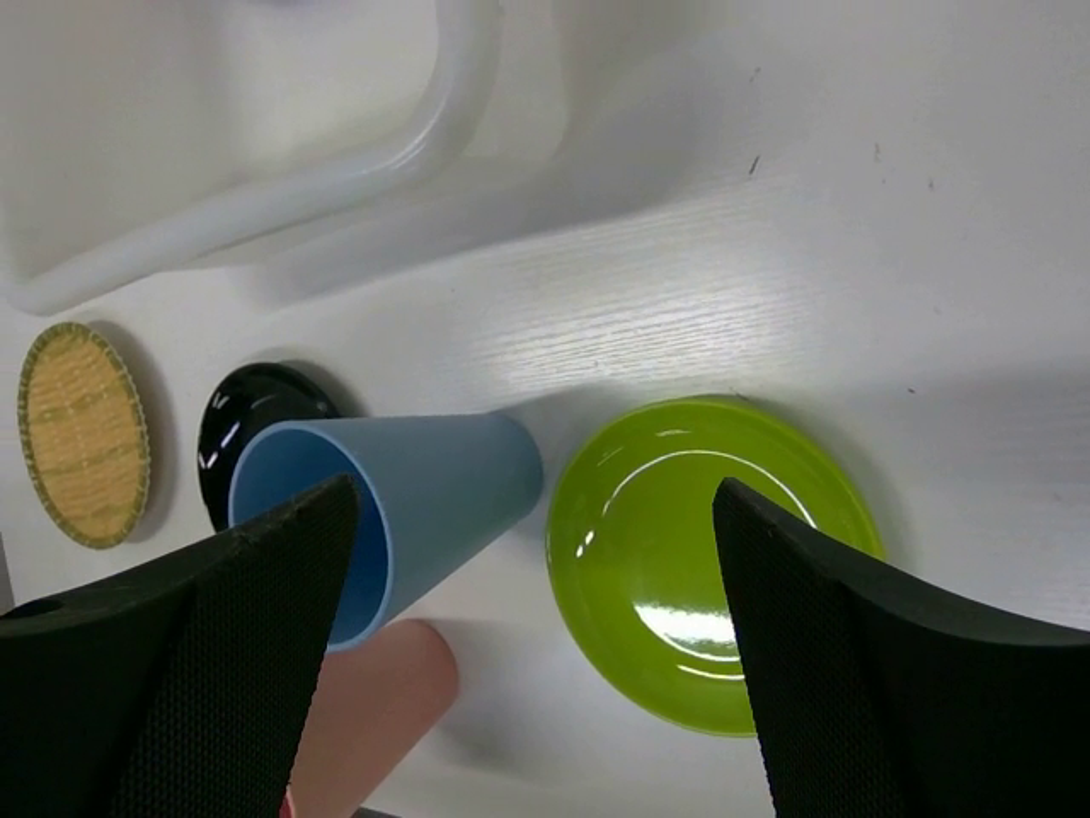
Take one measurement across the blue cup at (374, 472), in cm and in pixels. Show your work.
Real size ≈ 7.8 cm
Endpoints: (333, 419), (451, 571)
Apparent size = sqrt((451 - 333)^2 + (571 - 419)^2) = 192 px
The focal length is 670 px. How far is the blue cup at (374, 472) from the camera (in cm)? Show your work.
Distance from the camera = focal length * real size / apparent size = 670 * 7.8 / 192 = 27.2 cm
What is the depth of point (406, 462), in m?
0.249
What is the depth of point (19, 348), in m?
0.584
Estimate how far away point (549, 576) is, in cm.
32.9
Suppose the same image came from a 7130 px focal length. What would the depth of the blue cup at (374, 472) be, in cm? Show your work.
Distance from the camera = focal length * real size / apparent size = 7130 * 7.8 / 192 = 289.7 cm
